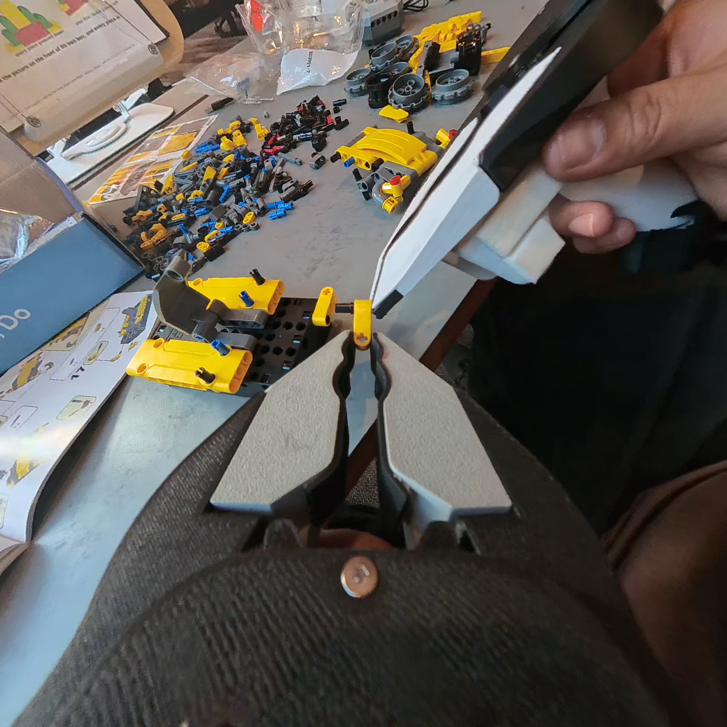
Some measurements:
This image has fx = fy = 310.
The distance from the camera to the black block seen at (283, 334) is 16.6 centimetres.
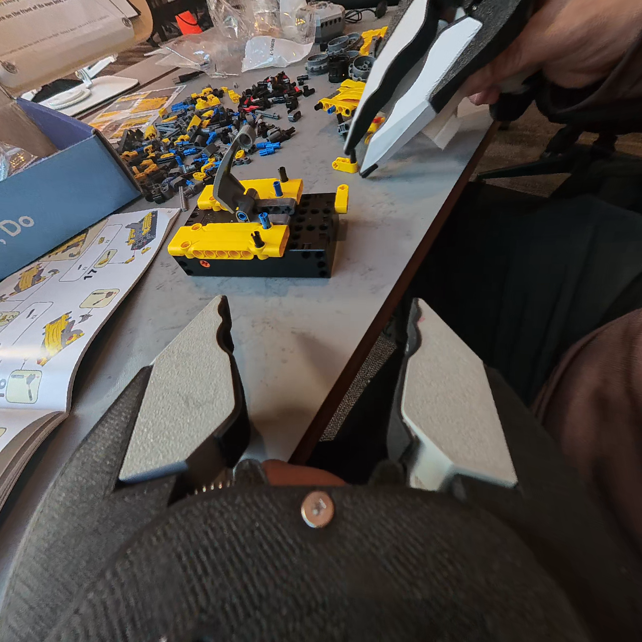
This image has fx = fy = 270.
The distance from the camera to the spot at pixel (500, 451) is 6.3 centimetres.
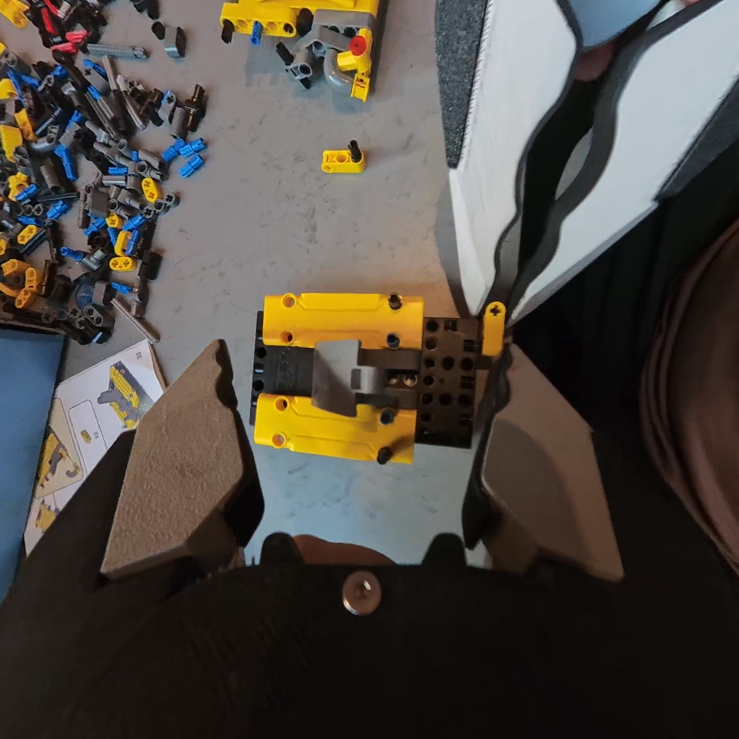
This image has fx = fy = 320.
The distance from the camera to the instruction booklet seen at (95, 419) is 19.9 centimetres.
